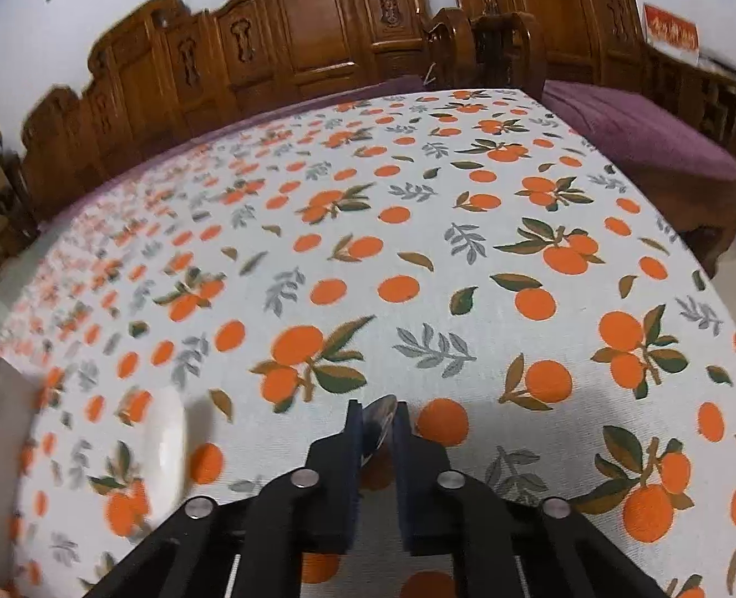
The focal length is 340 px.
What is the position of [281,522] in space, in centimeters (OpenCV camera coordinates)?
(-1.8, 4.5, 5.7)

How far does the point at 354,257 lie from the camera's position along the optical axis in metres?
0.205

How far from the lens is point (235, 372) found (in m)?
0.166

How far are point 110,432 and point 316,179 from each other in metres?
0.255

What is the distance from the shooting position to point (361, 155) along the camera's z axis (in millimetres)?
307

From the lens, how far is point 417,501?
2.61 inches

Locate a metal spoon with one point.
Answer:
(381,411)

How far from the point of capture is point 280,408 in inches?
5.77

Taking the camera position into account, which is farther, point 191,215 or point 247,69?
point 247,69

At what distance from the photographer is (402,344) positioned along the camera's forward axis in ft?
0.516

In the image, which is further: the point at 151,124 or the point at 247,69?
the point at 151,124

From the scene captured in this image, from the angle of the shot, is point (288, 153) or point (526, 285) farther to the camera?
point (288, 153)

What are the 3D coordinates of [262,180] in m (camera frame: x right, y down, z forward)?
(-0.106, -0.121, 0.318)

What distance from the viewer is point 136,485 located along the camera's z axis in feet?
0.421

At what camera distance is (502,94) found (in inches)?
15.75

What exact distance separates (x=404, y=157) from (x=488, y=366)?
21.6 centimetres

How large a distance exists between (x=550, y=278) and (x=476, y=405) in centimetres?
8.6

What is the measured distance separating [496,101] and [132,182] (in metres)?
0.622
